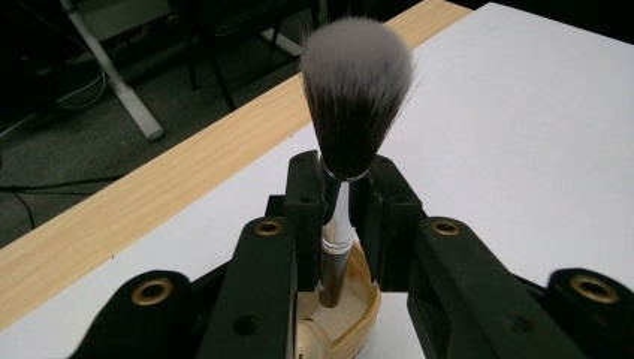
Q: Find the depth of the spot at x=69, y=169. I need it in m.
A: About 1.195 m
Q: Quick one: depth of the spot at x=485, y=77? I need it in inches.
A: About 15.0 in
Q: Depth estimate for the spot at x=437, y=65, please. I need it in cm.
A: About 40.2 cm
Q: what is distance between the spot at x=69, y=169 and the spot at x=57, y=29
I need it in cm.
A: About 62.6 cm
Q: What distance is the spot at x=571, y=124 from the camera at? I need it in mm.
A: About 329 mm
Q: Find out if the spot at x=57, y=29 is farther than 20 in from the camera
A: Yes
